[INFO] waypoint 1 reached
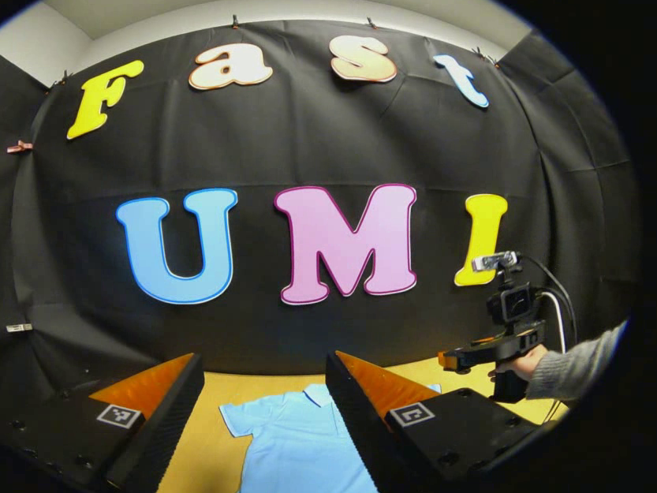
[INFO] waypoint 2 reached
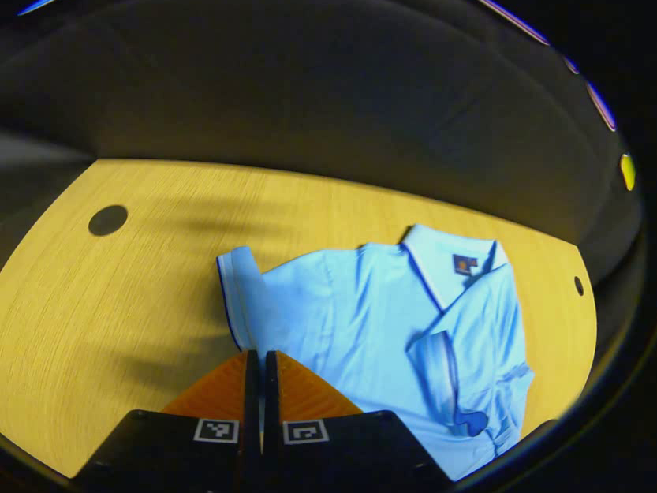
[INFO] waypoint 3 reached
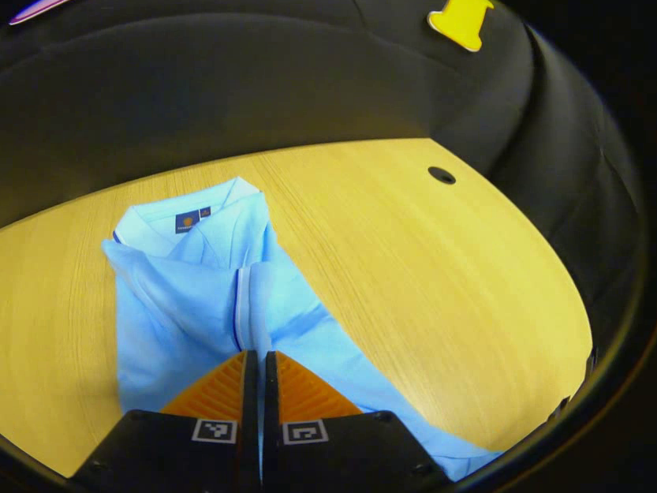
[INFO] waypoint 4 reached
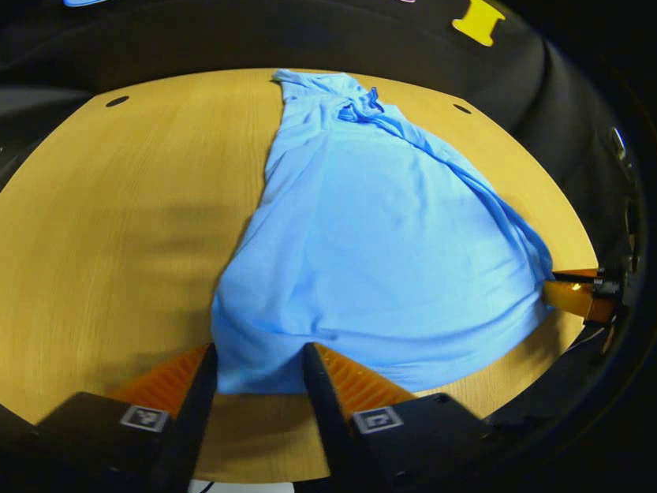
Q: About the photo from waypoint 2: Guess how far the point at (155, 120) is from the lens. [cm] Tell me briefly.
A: The depth is 20 centimeters.
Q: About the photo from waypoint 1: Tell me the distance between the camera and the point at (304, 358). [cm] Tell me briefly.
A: I'd say 67 centimeters.
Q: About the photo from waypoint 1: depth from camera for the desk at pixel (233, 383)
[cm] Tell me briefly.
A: I'd estimate 63 centimeters.
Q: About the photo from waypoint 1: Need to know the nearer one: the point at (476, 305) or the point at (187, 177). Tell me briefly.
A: Should be the point at (187, 177).
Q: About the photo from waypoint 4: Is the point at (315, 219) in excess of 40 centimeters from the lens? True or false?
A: false
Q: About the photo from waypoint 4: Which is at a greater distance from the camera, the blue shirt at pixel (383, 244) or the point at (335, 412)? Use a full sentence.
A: The blue shirt at pixel (383, 244) is the more distant one.
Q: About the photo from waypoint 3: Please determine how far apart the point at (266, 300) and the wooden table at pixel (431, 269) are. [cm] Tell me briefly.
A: Somewhere around 18 centimeters.
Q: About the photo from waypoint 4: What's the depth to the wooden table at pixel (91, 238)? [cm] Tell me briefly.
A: Its depth is about 15 centimeters.
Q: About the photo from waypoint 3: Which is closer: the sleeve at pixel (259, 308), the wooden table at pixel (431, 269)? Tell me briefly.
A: The sleeve is closer to the camera.
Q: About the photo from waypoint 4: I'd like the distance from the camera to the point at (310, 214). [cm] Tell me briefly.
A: Maybe 19 centimeters.
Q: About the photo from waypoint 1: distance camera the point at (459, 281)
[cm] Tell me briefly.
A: Approximately 67 centimeters.
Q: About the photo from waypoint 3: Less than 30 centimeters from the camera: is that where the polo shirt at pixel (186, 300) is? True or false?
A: true
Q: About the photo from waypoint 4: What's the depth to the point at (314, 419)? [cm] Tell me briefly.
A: 12 centimeters.
